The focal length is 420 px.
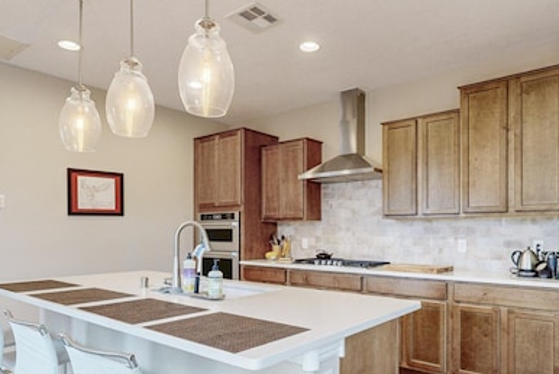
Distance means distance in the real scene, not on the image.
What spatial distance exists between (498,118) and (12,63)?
4038 millimetres

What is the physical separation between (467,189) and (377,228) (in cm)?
112

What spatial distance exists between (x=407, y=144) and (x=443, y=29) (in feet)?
3.25

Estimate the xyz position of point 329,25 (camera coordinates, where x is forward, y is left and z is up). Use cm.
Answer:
(310, -36, 112)

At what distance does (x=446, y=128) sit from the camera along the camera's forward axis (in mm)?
3564

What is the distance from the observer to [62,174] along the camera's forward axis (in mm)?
4165

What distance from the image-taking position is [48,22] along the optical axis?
310 centimetres

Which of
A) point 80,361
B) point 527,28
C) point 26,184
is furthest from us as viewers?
point 26,184

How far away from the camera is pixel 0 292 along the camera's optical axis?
2321 mm

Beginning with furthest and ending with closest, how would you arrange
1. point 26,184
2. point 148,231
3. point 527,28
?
point 148,231 > point 26,184 > point 527,28

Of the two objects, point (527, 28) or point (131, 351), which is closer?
point (131, 351)

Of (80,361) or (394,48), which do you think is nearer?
(80,361)

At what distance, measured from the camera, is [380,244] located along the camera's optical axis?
4.22 metres

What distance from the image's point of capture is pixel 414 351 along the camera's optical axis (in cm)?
323

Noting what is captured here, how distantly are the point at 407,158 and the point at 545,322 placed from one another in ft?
5.59

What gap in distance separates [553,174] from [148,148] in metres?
3.94

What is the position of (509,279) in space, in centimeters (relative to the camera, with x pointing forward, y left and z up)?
(289, -162, -66)

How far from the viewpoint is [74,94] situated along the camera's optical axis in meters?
2.70

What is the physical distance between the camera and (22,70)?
13.0 feet

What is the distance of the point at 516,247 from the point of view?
336 centimetres

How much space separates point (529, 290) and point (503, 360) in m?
0.53

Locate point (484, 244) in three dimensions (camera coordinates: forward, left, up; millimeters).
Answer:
(3540, -1760, -499)

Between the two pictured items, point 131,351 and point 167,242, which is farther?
point 167,242
